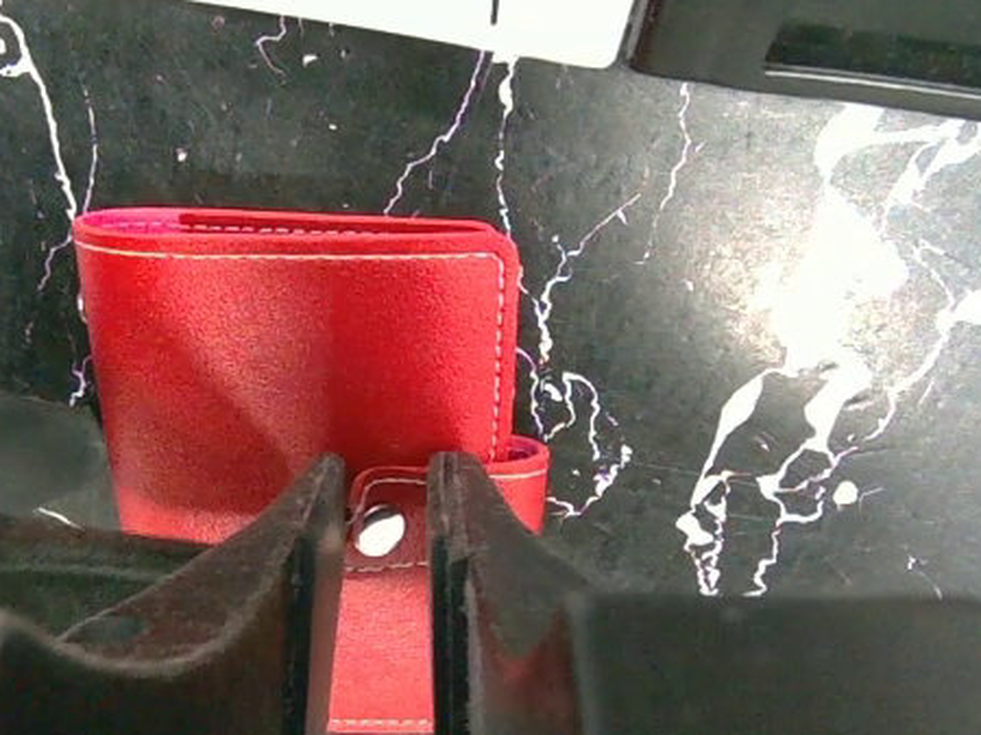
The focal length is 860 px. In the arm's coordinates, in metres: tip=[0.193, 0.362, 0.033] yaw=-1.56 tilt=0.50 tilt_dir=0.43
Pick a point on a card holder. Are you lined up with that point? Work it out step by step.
Card holder: pixel (267, 341)
Where the gripper would land: (388, 469)
Error right in the image ≈ -0.020 m
Error up in the image ≈ 0.023 m
Image right, in the arm's axes = (cos(yaw), sin(yaw)) = (cos(-1.56), sin(-1.56)) = (0.011, -1.000)
Image up, in the arm's axes = (-sin(yaw), cos(yaw)) = (1.000, 0.011)
Move = error right × image right + error up × image up = -0.020 × (0.011, -1.000) + 0.023 × (1.000, 0.011) = (0.023, 0.020) m
Goal = tip + move = (0.193, 0.362) + (0.023, 0.020) = (0.216, 0.382) m
Length of the move = √(0.023² + 0.020²) = 0.030 m
Lined up (within 0.02 m)? 0.030 ≥ 0.02, so no
